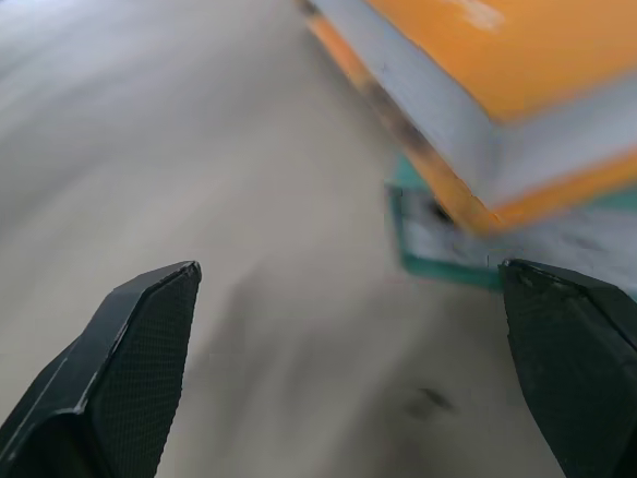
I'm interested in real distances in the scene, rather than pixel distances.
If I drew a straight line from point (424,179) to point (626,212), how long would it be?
0.042 m

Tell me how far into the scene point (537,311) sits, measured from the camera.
0.082 m

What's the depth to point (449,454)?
0.083 m

